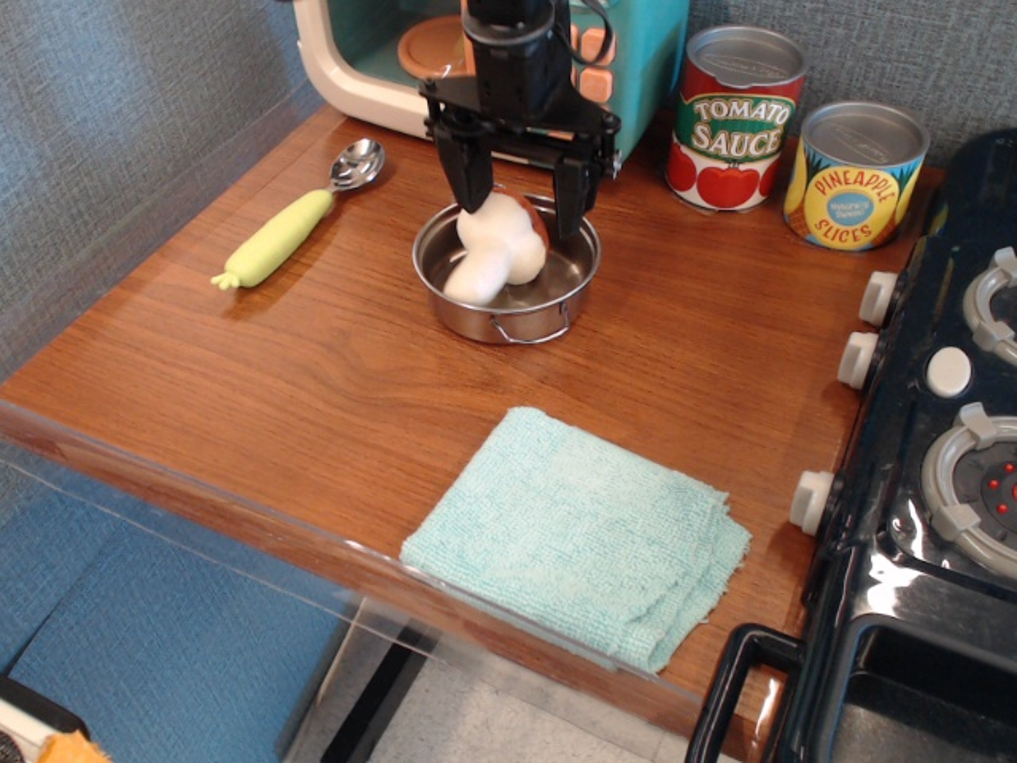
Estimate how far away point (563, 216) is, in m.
0.478
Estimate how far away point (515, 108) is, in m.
0.441
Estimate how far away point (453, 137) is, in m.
0.471
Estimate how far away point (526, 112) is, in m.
0.440
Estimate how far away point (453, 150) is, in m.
0.474
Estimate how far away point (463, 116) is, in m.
0.474
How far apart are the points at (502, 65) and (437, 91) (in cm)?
5.1
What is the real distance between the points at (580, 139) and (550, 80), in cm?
3.0
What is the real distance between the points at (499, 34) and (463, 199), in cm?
10.6
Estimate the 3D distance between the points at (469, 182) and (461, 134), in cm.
2.8
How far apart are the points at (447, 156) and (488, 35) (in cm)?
8.0
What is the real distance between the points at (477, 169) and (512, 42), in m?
0.099
